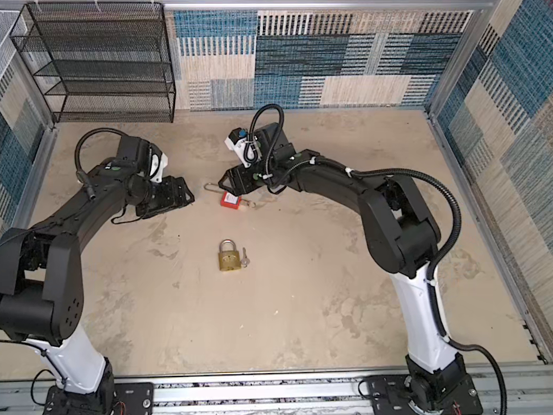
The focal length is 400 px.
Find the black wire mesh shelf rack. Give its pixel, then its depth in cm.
(91, 61), 112.7 cm
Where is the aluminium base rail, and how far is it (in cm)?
(319, 414), 73.2 cm
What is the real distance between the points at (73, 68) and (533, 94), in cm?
113.9
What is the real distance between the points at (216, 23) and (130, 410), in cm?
88.3
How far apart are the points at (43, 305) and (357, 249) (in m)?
0.712
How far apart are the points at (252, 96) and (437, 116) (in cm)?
59.6
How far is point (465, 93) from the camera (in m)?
1.131
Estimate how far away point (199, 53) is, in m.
1.124
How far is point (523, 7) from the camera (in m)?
0.905
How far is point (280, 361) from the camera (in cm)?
79.2
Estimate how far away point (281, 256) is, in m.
0.933
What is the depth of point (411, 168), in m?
1.110
